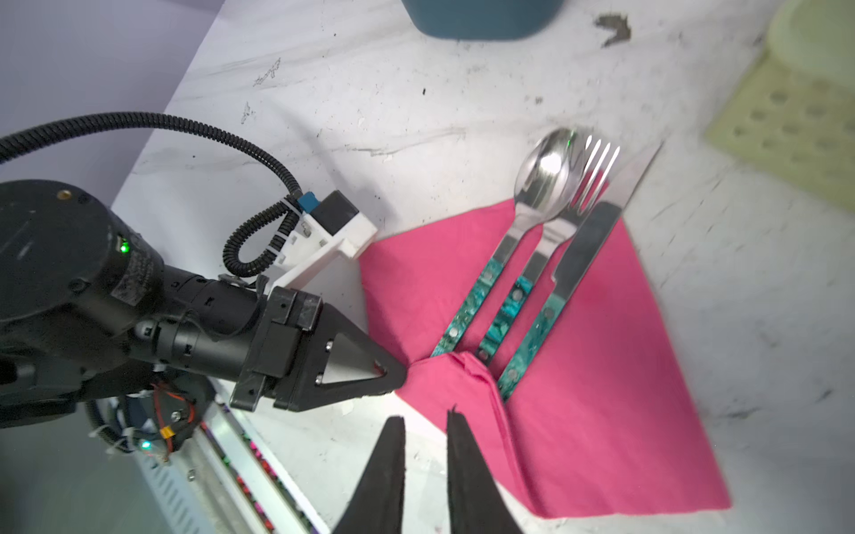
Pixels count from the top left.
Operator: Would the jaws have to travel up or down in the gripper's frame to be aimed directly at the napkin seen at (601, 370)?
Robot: down
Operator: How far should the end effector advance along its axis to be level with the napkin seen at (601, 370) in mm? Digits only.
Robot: 78
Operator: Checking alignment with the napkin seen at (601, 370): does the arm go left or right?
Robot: right
